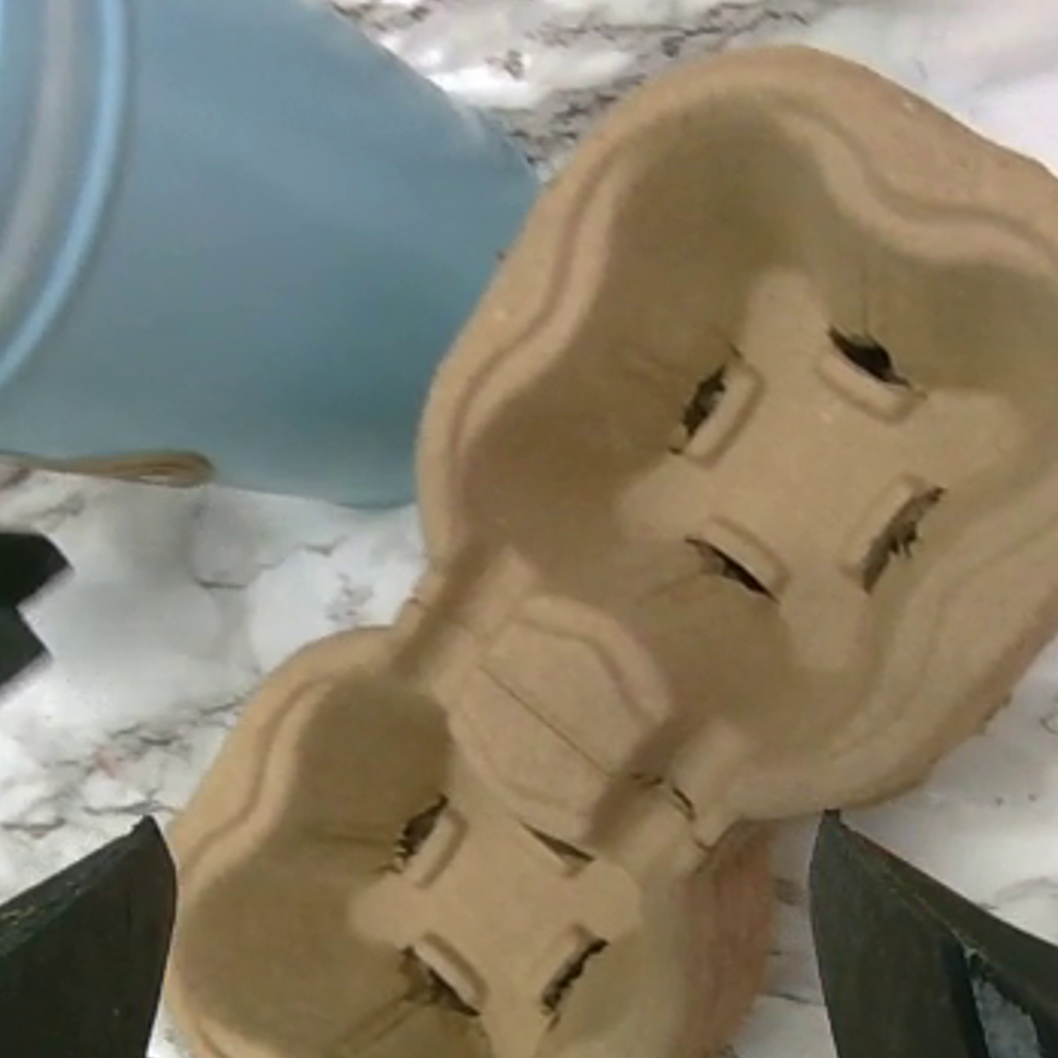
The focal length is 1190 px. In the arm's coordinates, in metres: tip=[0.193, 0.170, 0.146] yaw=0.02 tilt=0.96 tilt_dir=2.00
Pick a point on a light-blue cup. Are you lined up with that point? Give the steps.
Light-blue cup: at (228, 231)
Going straight down, the gripper lands at: (672, 819)
Gap right in the image ≈ -0.060 m
Gap up in the image ≈ 0.097 m
Image right, in the arm's axes = (cos(yaw), sin(yaw)) = (cos(0.02), sin(0.02)) = (1.000, 0.020)
Image up, in the arm's axes = (-sin(yaw), cos(yaw)) = (-0.020, 1.000)
Move = gap right * image right + gap up * image up = -0.060 * (1.000, 0.020) + 0.097 * (-0.020, 1.000) = (-0.062, 0.096) m
New position = tip + move = (0.193, 0.170) + (-0.062, 0.096) = (0.131, 0.266) m
Distance to move = sqrt((-0.062)^2 + 0.096^2) = 0.114 m
Lined up (within 0.02 m)? 0.114 >= 0.02, so no
